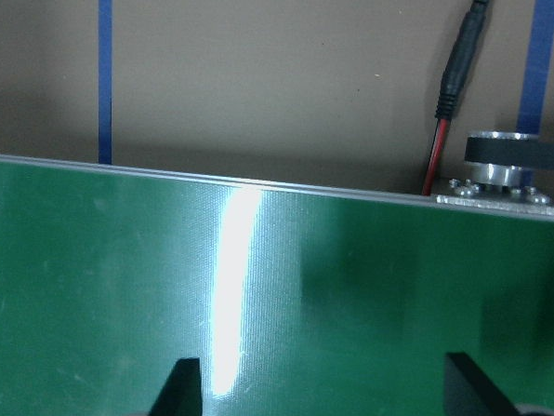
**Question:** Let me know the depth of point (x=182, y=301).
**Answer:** 20.0 cm.

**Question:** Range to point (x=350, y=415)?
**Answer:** 18.1 cm.

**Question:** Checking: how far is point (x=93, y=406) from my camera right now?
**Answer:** 22.5 cm.

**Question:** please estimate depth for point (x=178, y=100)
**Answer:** 25.7 cm.

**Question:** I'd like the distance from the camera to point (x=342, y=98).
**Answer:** 22.5 cm.

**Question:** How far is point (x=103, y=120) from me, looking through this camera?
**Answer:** 27.6 cm.

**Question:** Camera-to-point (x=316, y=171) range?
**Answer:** 23.5 cm.

